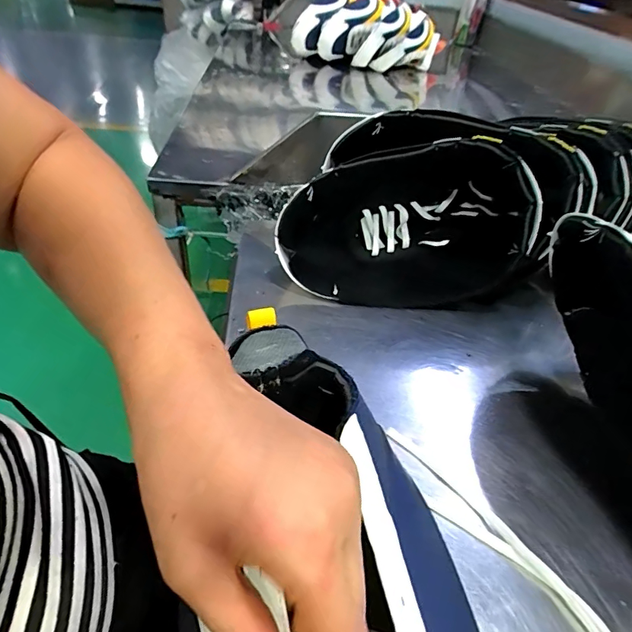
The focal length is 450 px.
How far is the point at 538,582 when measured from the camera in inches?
9.71

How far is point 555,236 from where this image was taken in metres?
0.35

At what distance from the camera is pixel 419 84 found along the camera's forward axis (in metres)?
1.26

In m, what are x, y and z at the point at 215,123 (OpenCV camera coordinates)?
(-0.368, -0.707, 1.642)

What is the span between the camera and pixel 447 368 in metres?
0.36

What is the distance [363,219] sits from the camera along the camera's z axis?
1.449ft

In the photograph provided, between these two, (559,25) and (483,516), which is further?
(559,25)

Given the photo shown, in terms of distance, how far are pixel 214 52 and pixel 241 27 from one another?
234 millimetres

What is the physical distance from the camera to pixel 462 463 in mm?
303

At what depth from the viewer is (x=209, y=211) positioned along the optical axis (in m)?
0.60

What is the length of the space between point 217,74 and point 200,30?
0.520ft

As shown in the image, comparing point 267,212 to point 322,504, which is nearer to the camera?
point 322,504

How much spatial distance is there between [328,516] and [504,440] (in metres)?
0.21

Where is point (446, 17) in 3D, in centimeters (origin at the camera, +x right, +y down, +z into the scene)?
(43.8, -100.1, 149.6)

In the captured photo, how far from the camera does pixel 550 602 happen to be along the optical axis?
0.24 metres

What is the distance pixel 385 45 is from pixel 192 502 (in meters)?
1.25

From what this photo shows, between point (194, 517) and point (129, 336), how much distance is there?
0.08 meters

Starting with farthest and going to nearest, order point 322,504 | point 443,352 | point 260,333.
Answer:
point 443,352 → point 260,333 → point 322,504

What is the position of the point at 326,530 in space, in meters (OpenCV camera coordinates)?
(0.003, 0.069, 0.145)

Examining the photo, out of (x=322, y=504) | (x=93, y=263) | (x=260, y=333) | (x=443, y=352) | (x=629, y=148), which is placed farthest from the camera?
(x=629, y=148)

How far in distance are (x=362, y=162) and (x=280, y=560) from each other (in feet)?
1.11

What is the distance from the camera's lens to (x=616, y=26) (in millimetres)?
1018

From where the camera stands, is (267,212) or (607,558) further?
(267,212)
